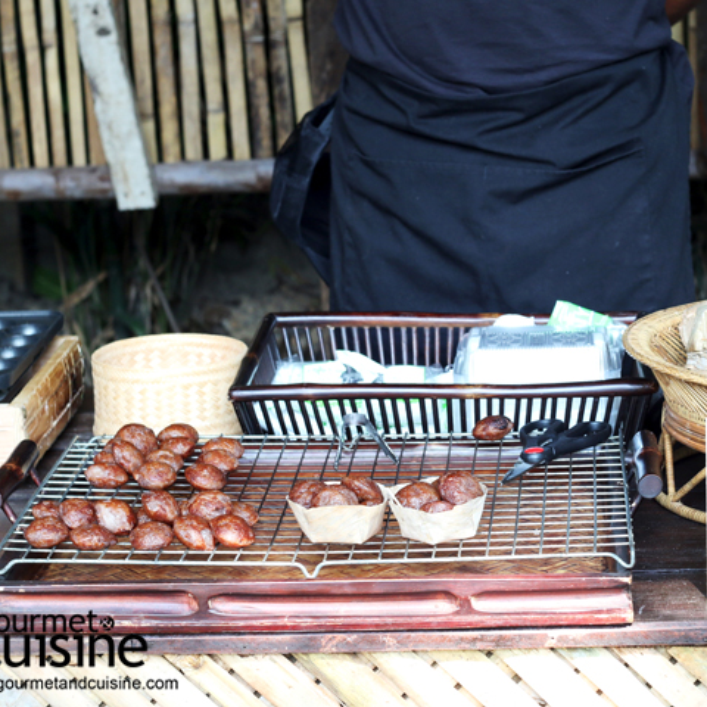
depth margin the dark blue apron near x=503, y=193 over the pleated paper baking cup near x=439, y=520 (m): 0.52
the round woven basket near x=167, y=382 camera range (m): 1.35
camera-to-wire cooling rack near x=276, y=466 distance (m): 1.29
